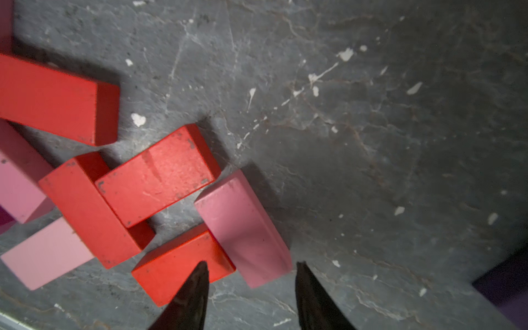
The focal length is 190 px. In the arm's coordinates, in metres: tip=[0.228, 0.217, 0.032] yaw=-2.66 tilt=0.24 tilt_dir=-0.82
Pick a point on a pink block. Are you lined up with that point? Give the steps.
Pink block: at (242, 225)
Spot straight below the gripper: (256, 259)
Gap right in the image ≈ -0.008 m
Gap up in the image ≈ 0.020 m
Image right, in the arm's axes = (cos(yaw), sin(yaw)) = (cos(-2.66), sin(-2.66)) = (-0.886, -0.463)
Image up, in the arm's axes = (-sin(yaw), cos(yaw)) = (0.463, -0.886)
Move = gap right × image right + gap up × image up = -0.008 × (-0.886, -0.463) + 0.020 × (0.463, -0.886) = (0.016, -0.014) m
New position = tip + move = (0.228, 0.217) + (0.016, -0.014) = (0.244, 0.203) m
Distance to move = √(0.016² + (-0.014)²) = 0.021 m
Lined up (within 0.02 m)? 0.021 ≥ 0.02, so no
